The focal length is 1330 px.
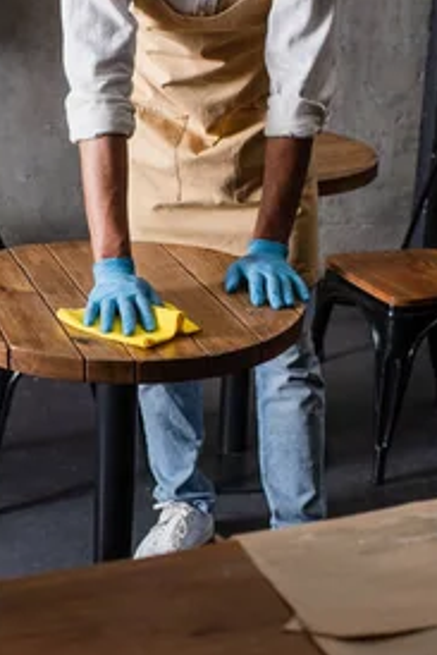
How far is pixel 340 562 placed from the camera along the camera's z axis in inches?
51.2

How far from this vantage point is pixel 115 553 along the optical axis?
2.52 metres

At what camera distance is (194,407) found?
300cm

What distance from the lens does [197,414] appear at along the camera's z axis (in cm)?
301

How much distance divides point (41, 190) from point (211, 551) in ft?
9.99

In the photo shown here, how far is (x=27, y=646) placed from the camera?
116 cm

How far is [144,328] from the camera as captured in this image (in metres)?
2.19

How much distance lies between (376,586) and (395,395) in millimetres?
2069

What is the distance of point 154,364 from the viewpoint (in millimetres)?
2095

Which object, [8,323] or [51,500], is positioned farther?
[51,500]

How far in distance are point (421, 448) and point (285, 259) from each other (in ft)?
3.91

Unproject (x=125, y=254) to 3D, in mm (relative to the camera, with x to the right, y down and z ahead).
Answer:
(-170, -132, 2432)

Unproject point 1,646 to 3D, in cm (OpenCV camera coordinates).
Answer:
(-19, 28, 116)

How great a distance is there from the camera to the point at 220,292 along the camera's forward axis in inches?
94.7

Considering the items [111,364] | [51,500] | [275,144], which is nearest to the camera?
[111,364]

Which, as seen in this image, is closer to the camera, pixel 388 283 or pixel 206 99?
pixel 206 99

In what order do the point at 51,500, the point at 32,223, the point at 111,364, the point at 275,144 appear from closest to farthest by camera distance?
the point at 111,364 → the point at 275,144 → the point at 51,500 → the point at 32,223

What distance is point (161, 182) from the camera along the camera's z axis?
283cm

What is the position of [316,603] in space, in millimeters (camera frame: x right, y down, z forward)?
(91, 257, 1234)

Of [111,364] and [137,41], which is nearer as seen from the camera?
[111,364]

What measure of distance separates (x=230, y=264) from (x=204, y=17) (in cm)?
51

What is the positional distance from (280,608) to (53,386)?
2.78 metres

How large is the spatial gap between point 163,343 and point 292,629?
99 centimetres
